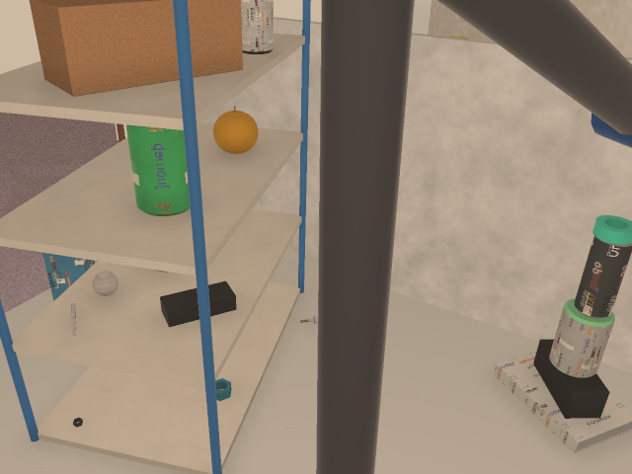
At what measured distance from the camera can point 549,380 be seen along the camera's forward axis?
0.988 m

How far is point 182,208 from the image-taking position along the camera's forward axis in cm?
77.4

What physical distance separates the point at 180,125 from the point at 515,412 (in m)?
0.738

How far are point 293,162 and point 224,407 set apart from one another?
61.1 centimetres

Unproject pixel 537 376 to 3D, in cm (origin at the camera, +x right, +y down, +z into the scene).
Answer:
(38.7, 24.4, 102.1)

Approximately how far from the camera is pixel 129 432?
2.937 ft

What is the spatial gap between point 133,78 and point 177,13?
0.178m

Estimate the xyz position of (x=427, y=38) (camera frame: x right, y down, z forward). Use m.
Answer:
(0.204, -0.366, 1.067)

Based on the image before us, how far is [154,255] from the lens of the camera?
0.685 meters

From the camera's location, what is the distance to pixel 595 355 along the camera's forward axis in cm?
91.3

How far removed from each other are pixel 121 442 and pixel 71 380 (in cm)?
19.6

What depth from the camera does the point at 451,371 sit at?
1060 mm

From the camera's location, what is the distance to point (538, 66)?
0.432m

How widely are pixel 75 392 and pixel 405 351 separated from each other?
0.595 metres

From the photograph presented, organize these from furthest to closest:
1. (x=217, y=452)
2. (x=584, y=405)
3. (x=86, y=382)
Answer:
(x=86, y=382) > (x=584, y=405) > (x=217, y=452)

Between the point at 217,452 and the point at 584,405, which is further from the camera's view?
the point at 584,405

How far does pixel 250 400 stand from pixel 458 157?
0.600 meters

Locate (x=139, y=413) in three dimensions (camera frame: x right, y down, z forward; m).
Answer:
(-0.286, 0.286, 0.930)

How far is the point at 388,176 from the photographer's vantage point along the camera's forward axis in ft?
1.124

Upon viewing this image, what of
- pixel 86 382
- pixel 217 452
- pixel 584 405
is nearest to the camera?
pixel 217 452

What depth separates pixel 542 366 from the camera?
1.013 m

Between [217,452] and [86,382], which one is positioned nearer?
[217,452]
